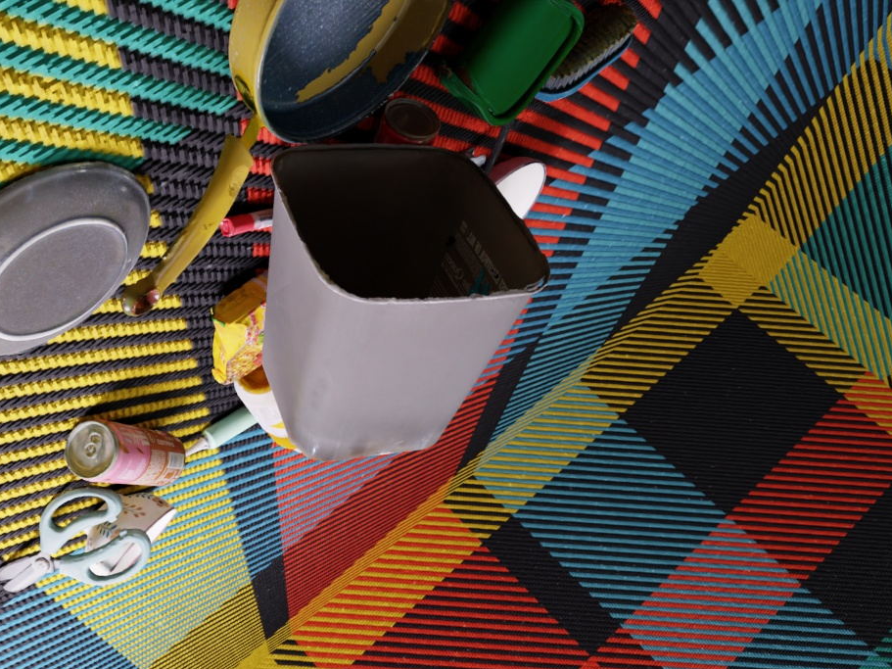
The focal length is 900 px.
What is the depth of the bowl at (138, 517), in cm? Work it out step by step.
Endpoints: (158, 496), (90, 571)
Real size ≈ 11.2 cm
Size in pixels = √((158 - 90)² + (571 - 496)²) = 101 px
Distance = focal length × real size / size in pixels = 900 × 11.2 / 101 = 99.8 cm
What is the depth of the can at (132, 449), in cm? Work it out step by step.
Endpoints: (65, 449), (184, 458)
Real size ≈ 11.9 cm
Size in pixels = √((184 - 65)² + (458 - 449)²) = 119 px
Distance = focal length × real size / size in pixels = 900 × 11.9 / 119 = 90.0 cm
